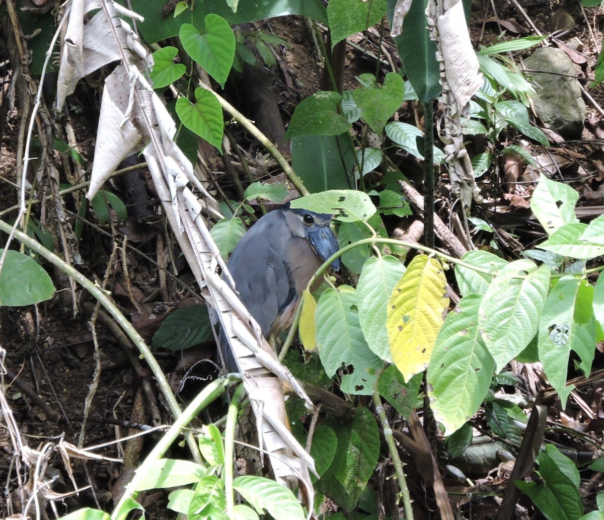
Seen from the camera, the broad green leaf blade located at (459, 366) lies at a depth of 162.7cm.
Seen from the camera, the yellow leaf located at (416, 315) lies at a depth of 167.8cm.
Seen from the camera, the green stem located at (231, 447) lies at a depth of 159.6cm.
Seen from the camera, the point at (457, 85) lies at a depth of 178.5cm.
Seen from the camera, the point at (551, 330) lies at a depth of 158.3cm.
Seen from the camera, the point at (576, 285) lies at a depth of 158.4cm.
